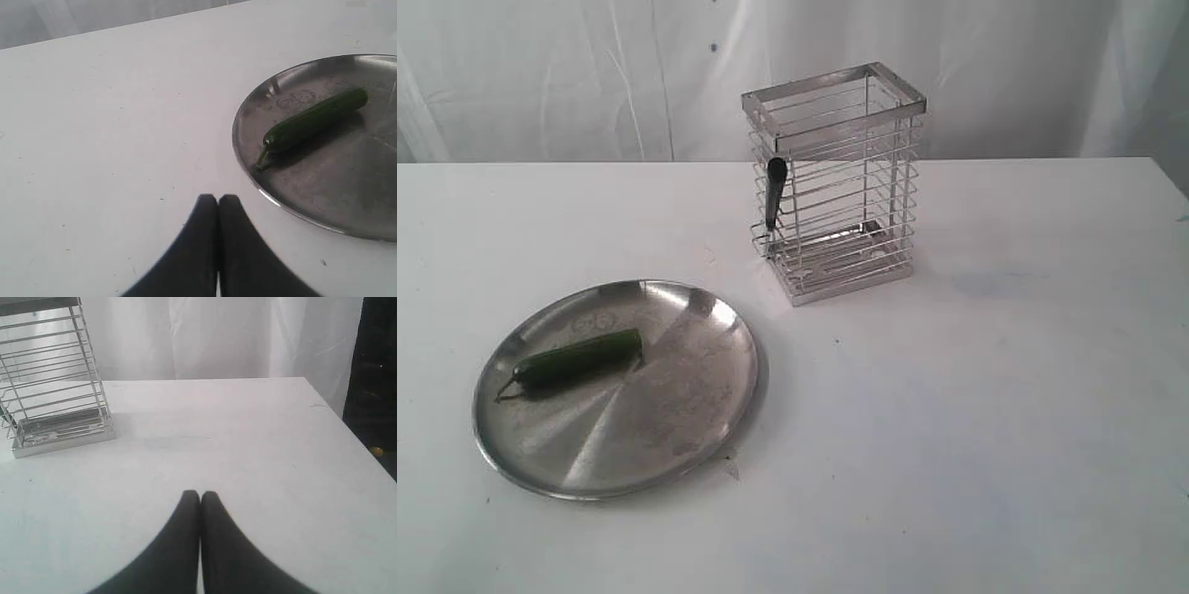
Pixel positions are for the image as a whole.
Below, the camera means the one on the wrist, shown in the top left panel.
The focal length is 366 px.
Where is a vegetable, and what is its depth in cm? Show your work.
Location: (313, 119)
Endpoints: (301, 112), (314, 134)
Size in the image = sqrt((314 - 301)**2 + (134 - 112)**2) = 26 px
Physical size ~ 2.1 cm
Distance from the camera = focal length * physical size / size in the image = 366 * 2.1 / 26 = 29.6 cm
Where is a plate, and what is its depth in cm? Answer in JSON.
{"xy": [363, 193], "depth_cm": 26.6}
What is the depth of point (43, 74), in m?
0.522
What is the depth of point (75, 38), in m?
0.628
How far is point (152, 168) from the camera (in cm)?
32.3
